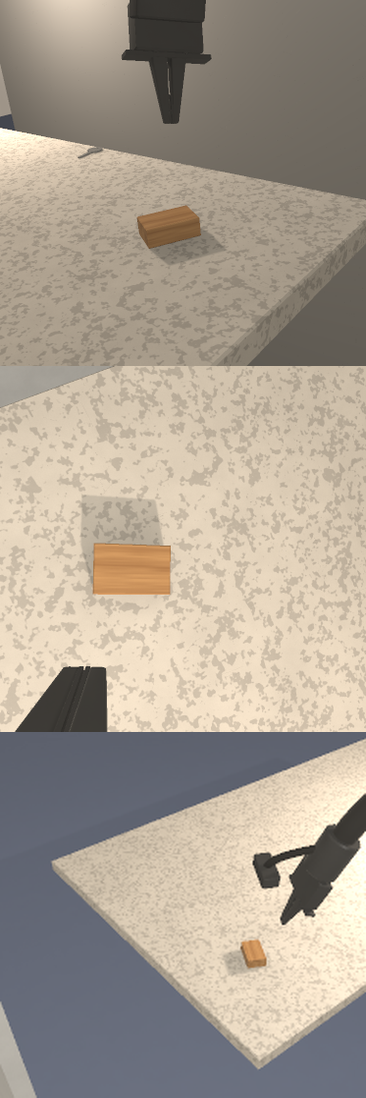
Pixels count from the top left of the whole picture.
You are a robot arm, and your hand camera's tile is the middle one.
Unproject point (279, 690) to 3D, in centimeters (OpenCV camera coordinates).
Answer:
(8.5, 12.9, 24.2)

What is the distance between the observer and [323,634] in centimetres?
26.1

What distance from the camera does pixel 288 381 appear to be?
27.6 centimetres

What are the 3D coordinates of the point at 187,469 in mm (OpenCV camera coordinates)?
(1, -68, 235)

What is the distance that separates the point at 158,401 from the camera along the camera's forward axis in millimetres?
233

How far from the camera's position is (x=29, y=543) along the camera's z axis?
0.619ft

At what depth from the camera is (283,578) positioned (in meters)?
0.254

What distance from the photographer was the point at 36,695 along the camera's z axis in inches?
7.03

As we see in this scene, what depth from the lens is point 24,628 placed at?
7.12 inches

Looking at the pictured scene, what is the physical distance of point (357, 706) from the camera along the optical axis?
0.265 metres

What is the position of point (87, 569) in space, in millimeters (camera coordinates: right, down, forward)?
(-78, 17, 200)

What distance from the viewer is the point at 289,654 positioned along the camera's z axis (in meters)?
0.248
